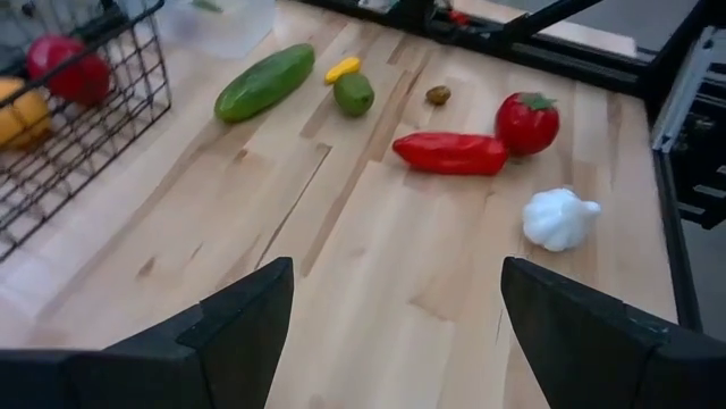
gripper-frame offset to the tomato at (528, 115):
16.1 cm right; 1.5 cm up; 30.4 cm forward
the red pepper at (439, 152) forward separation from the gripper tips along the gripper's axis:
28.8 cm
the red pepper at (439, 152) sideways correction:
6.6 cm right
